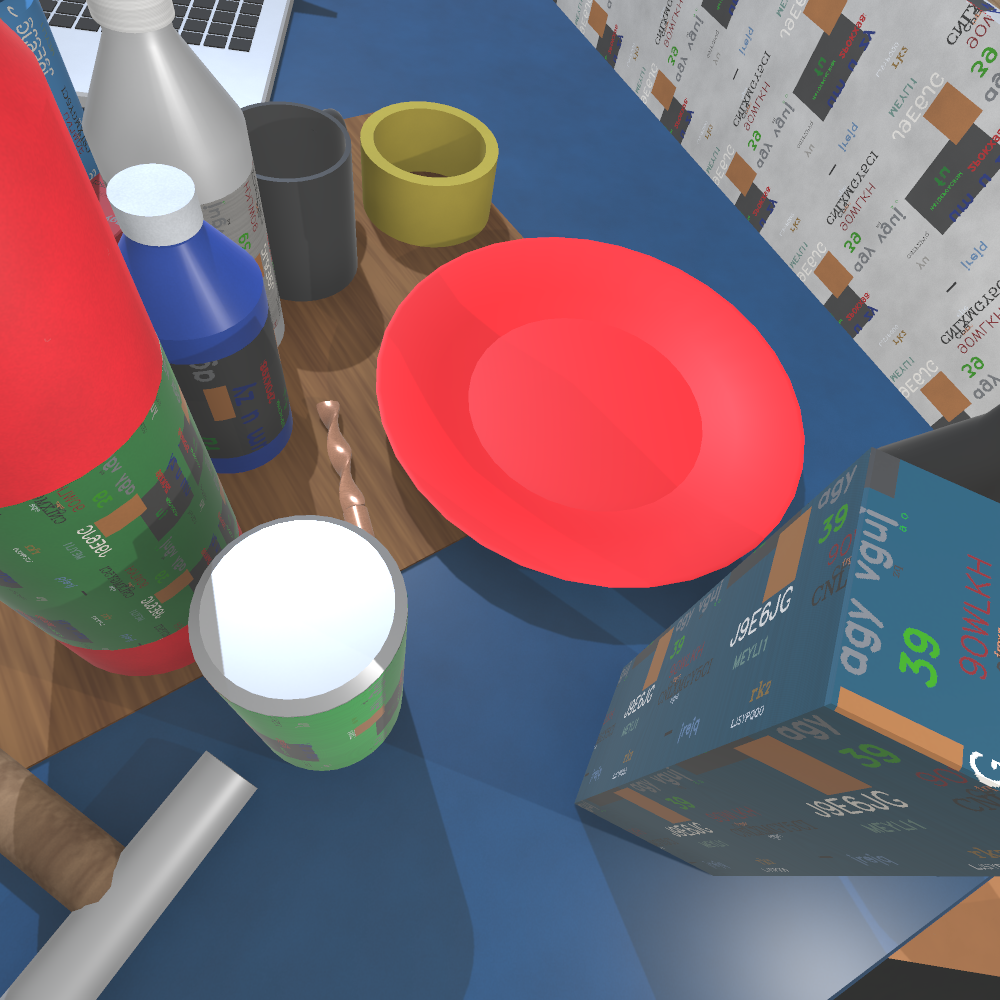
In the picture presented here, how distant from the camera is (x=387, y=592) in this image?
0.208 meters

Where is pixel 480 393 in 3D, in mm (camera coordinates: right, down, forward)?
(-12, -65, 401)

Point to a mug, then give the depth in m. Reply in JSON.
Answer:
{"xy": [305, 204], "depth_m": 0.364}

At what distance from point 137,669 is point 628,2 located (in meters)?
0.890

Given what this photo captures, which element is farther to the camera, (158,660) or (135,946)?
(158,660)

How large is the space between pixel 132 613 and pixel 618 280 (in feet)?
1.173

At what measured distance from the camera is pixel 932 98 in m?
0.524

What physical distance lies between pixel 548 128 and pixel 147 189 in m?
0.413

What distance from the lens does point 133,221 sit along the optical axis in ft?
0.779

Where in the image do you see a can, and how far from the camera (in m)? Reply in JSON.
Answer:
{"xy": [305, 637], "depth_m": 0.197}

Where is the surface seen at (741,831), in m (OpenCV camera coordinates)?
(0.080, 0.110, 0.218)

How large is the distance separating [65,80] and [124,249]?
7.05 inches

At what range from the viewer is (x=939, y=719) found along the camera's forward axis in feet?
0.419

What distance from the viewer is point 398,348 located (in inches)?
15.18

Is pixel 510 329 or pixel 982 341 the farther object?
pixel 982 341

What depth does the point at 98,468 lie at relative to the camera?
0.178 meters

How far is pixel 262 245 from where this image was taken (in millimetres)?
343

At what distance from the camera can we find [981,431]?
200 mm

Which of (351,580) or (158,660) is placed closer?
(351,580)
